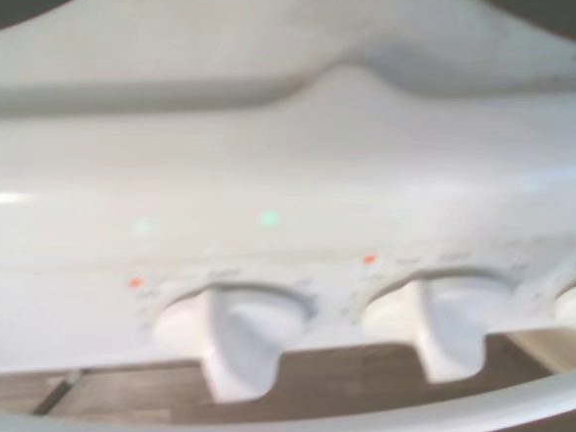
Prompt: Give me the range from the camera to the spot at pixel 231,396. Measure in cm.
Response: 19.4

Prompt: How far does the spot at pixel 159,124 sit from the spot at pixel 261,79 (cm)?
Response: 3.1

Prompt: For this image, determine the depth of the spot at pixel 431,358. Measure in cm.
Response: 18.6

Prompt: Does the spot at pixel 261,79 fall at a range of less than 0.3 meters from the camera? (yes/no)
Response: Yes

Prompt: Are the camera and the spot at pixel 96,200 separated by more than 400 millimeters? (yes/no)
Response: No

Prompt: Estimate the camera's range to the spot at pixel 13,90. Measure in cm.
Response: 15.5

